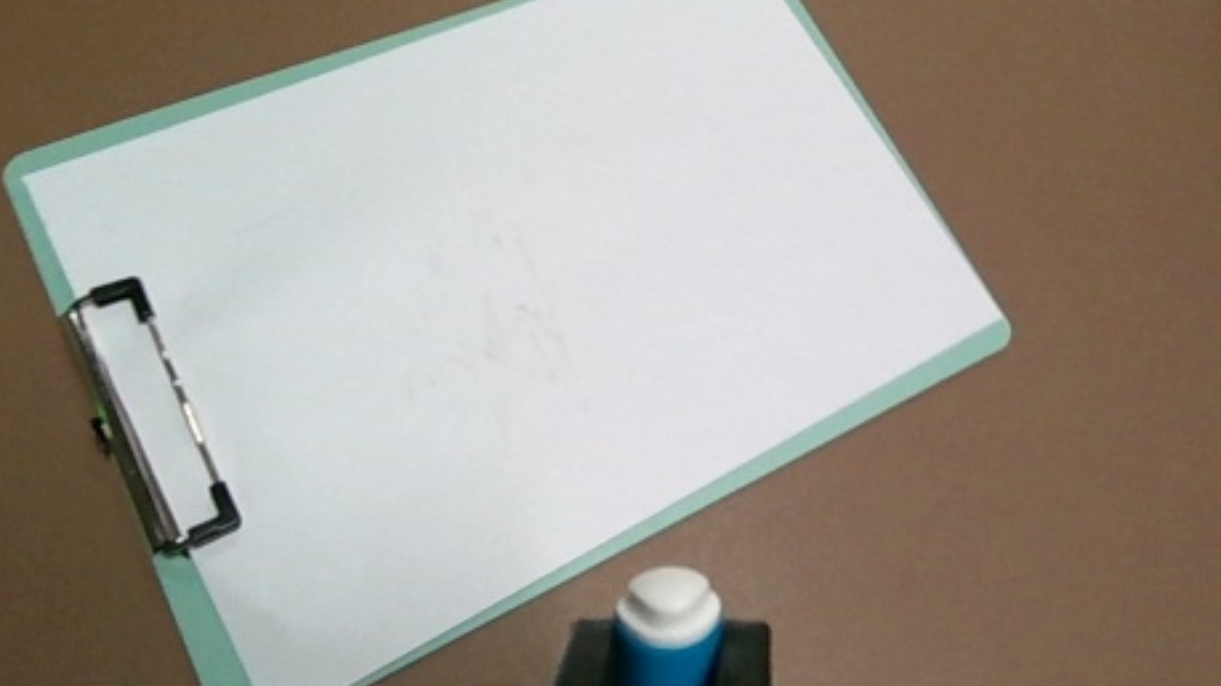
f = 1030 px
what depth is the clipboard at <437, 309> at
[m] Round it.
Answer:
The depth is 0.37 m.
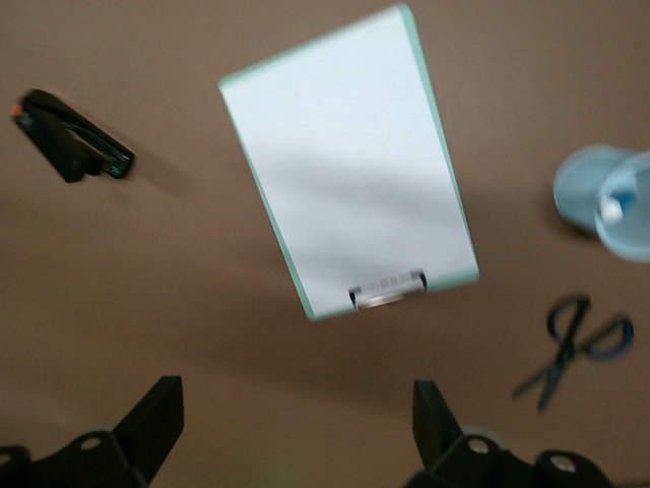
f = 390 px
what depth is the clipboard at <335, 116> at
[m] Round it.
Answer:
The depth is 0.44 m.
